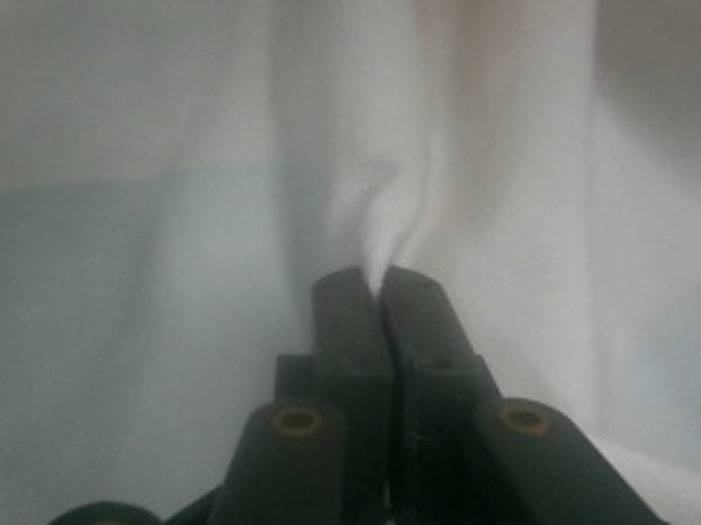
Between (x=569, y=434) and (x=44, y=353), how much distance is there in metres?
0.102

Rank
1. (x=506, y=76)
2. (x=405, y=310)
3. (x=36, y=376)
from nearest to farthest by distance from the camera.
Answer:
(x=405, y=310) → (x=36, y=376) → (x=506, y=76)

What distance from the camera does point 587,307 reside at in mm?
137

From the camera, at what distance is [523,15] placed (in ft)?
0.492

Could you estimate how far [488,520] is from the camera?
0.070m

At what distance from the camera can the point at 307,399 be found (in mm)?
75

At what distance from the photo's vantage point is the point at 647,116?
0.155m

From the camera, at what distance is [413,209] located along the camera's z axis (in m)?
0.138

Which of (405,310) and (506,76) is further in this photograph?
(506,76)

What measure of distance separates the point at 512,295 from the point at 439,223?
2.2 cm

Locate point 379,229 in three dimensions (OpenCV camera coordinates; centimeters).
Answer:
(0.6, -0.7, 13.0)

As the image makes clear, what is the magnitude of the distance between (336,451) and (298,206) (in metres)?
0.079

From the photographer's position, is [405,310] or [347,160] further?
[347,160]

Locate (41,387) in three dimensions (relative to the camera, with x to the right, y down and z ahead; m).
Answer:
(-0.062, 0.025, 0.121)

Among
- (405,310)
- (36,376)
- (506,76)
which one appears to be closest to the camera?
(405,310)

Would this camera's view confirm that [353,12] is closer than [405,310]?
No

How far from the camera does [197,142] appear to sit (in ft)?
0.470

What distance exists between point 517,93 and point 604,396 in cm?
7.0

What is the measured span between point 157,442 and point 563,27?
12.6 centimetres

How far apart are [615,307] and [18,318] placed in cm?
12.8

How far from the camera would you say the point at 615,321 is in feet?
0.453

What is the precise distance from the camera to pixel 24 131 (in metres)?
0.141

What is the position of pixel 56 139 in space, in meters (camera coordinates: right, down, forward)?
(-0.067, -0.028, 0.141)
